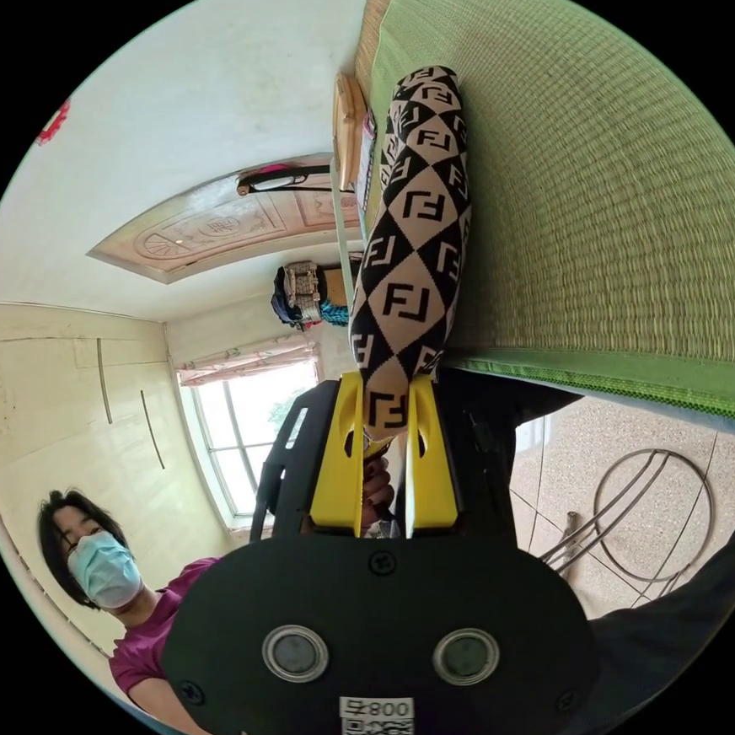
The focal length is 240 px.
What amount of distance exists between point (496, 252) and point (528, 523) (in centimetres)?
138.9

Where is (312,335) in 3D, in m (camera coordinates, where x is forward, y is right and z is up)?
(3.225, -0.759, 0.434)

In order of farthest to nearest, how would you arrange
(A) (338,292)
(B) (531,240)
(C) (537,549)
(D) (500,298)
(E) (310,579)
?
1. (A) (338,292)
2. (C) (537,549)
3. (D) (500,298)
4. (B) (531,240)
5. (E) (310,579)

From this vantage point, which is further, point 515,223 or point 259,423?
point 259,423

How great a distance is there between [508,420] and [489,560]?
0.410m

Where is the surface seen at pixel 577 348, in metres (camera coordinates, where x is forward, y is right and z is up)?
(0.120, 0.139, 0.015)

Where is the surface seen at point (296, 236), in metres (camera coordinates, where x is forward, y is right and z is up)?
(2.032, -0.685, 1.235)

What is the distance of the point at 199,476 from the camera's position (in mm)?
3234

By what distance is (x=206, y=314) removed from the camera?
3.001m

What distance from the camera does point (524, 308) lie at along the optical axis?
0.559 ft

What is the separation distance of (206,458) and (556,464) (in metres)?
4.620

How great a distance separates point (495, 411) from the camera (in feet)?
1.236

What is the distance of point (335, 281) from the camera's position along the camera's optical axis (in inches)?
99.34

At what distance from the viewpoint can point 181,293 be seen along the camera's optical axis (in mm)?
2302

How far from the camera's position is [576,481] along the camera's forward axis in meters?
0.633

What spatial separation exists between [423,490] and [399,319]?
0.250 feet

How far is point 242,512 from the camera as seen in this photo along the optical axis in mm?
3686

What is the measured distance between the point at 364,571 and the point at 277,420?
3.791 metres

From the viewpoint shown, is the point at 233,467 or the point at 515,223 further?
the point at 233,467

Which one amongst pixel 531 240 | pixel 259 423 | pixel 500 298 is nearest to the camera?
pixel 531 240

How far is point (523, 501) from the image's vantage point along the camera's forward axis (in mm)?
969

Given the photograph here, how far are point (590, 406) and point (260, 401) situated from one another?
12.387ft

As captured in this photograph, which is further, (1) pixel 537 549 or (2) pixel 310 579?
(1) pixel 537 549
